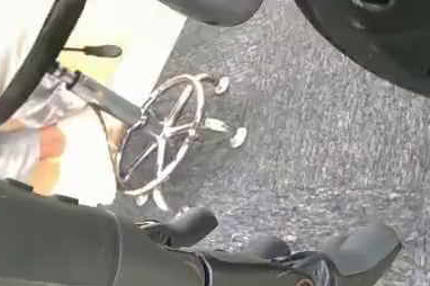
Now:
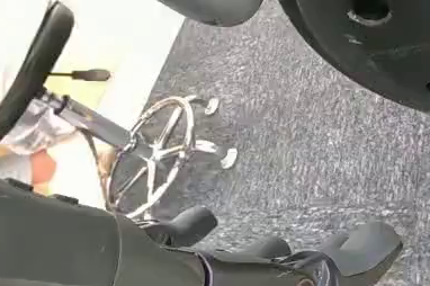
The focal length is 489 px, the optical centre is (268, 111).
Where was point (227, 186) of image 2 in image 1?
[236, 165]
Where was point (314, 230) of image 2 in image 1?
[321, 210]
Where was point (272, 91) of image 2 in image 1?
[283, 71]
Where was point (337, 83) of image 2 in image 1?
[348, 65]
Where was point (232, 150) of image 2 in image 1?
[241, 129]
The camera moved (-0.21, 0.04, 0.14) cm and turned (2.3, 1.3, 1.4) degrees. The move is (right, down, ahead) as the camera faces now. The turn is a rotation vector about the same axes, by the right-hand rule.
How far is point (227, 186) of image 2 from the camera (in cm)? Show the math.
Match in image 1: (236, 165)
Lens distortion: small
Corrected for the turn = (236, 165) rotated by (-2.3, -1.3, -1.4) degrees = (226, 186)
Disparity in x = 226 − 227 = -1 px, too small to triangulate
Estimated depth ≈ 109.7 cm
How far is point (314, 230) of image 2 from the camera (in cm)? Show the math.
Match in image 1: (321, 210)
Lens distortion: small
Corrected for the turn = (321, 210) rotated by (-2.3, -1.3, -1.4) degrees = (313, 229)
Disparity in x = 313 − 314 = -1 px, too small to triangulate
Estimated depth ≈ 89.9 cm
